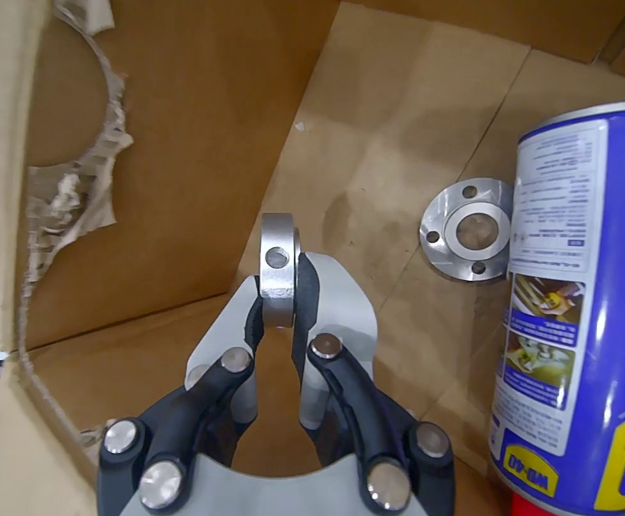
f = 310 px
[request] What is the depth value of the blue spray can at pixel (597, 333)? Answer in millimeters. Reply in plain English.
[reply] The camera is 109 mm from the blue spray can at pixel (597, 333).
[request] Say how far the blue spray can at pixel (597, 333) is from the box at pixel (194, 116). Answer in millimeters. Reply in plain English.
[reply] It comes to 189 mm.
[request] Find the distance between the flat metal flange at pixel (465, 237) and the camera. Answer in millimeters. Reply in plain English.
[reply] About 176 mm.
[request] What is the distance between the camera and the box at pixel (194, 116)? Answer in millimeters. Reply in plain English.
[reply] Maybe 147 mm.
[request] Guess how far the spot at pixel (491, 145) is from the lens. Answer in millimeters. Reply in plain English.
[reply] Its depth is about 168 mm.
[request] Let me know whether the spot at pixel (335, 502) is farther from the camera than 20 mm.
[reply] Yes.
